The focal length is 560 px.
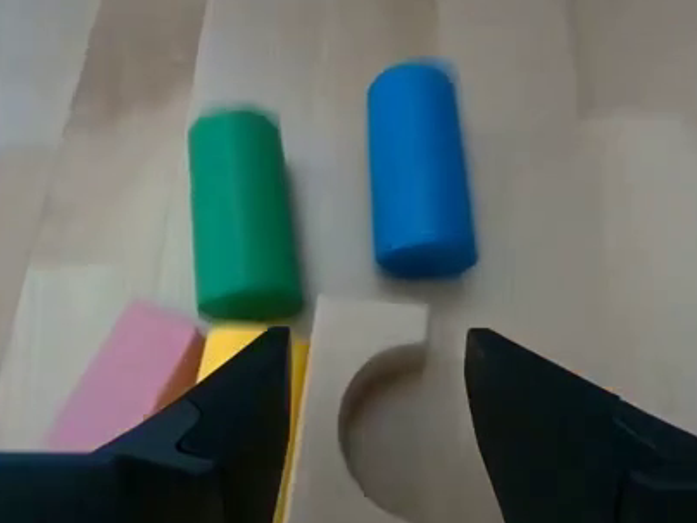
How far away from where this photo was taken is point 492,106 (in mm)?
197

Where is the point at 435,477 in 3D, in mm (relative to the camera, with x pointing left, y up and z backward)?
(-23, -58, -151)

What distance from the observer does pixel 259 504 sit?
0.077 m

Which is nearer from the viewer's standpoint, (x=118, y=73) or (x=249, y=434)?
(x=249, y=434)

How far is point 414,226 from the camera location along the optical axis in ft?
0.492

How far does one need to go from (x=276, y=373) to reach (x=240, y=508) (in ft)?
0.073

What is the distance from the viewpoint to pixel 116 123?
0.204 meters

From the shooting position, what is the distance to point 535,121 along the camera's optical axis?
0.194m

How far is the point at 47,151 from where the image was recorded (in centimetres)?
20.0

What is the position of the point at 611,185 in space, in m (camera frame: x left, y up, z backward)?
(-0.083, 0.024, -0.183)

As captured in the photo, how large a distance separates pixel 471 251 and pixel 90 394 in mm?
111

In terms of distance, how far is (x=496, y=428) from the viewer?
3.61 inches

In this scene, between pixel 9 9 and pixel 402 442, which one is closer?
pixel 402 442

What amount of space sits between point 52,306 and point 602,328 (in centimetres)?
17.0

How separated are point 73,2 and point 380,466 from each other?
223 mm

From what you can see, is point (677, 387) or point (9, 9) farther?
point (9, 9)

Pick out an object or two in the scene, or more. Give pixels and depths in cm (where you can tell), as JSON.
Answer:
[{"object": "pink bar", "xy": [123, 378], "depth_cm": 14.9}, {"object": "blue cylinder", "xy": [421, 166], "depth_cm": 15.6}, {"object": "yellow block", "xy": [226, 340]}, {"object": "natural-wood arch block", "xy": [320, 434], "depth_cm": 12.9}, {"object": "green cylinder", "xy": [237, 211], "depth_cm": 15.3}]

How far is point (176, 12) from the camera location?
0.224m
